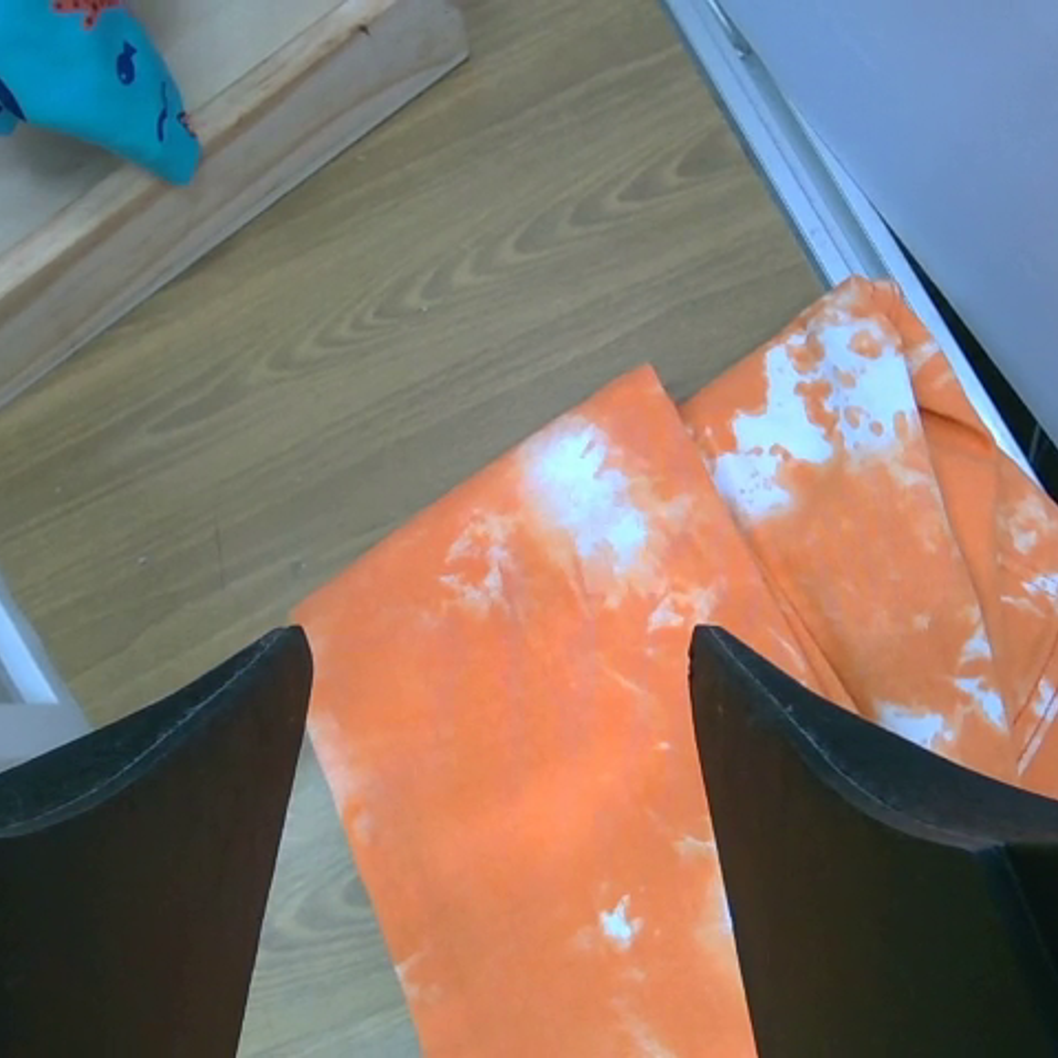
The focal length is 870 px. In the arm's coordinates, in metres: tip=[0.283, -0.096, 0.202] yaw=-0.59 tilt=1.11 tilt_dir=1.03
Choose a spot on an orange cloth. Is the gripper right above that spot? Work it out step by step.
Orange cloth: at (503, 710)
Where the gripper would land: (563, 695)
Gap right in the picture ≈ -0.021 m
Gap up in the picture ≈ -0.004 m
Picture right, in the arm's axes = (cos(yaw), sin(yaw)) = (cos(-0.59), sin(-0.59)) = (0.831, -0.556)
Picture up, in the arm's axes = (-sin(yaw), cos(yaw)) = (0.556, 0.831)
Move = gap right * picture right + gap up * picture up = -0.021 * (0.831, -0.556) + (-0.004) * (0.556, 0.831) = (-0.020, 0.008) m
Target = tip + move = (0.283, -0.096) + (-0.020, 0.008) = (0.263, -0.088) m
Length of the move = sqrt((-0.020)^2 + 0.008^2) = 0.022 m
Lined up (within 0.02 m)? 0.022 >= 0.02, so no
